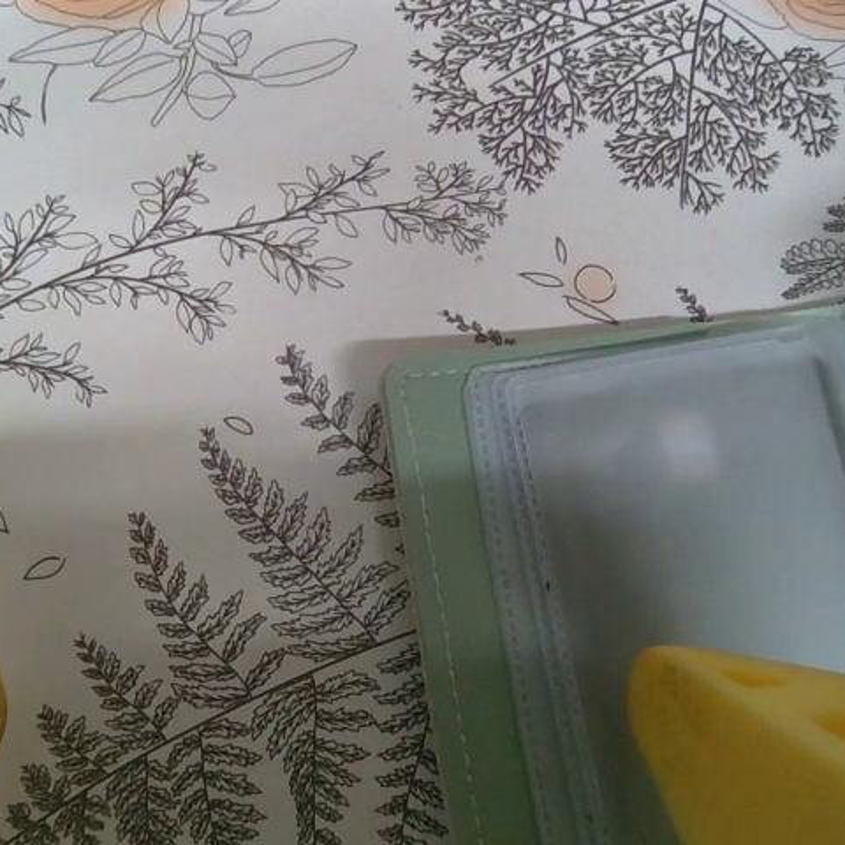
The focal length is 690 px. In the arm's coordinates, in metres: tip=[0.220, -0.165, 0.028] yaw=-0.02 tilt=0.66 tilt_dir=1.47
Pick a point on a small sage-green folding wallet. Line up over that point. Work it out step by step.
Small sage-green folding wallet: pixel (617, 493)
Spot straight below the gripper: (333, 659)
Offset right in the image: about 0.046 m
Offset up in the image: about 0.026 m
Image right, in the arm's axes = (cos(yaw), sin(yaw)) = (cos(-0.02), sin(-0.02)) = (1.000, -0.020)
Image up, in the arm's axes = (-sin(yaw), cos(yaw)) = (0.020, 1.000)
Move = offset right * image right + offset up * image up = 0.046 * (1.000, -0.020) + 0.026 * (0.020, 1.000) = (0.047, 0.025) m
Target = tip + move = (0.220, -0.165) + (0.047, 0.025) = (0.267, -0.140) m
Distance to move = sqrt(0.047^2 + 0.025^2) = 0.053 m
Lined up to begin with (within 0.02 m)? 0.053 >= 0.02, so no
